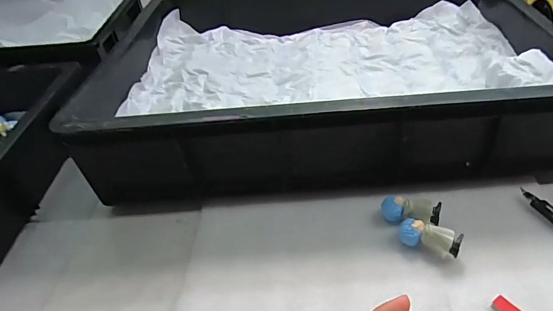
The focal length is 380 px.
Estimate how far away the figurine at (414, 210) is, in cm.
41.1
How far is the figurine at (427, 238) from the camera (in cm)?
38.5
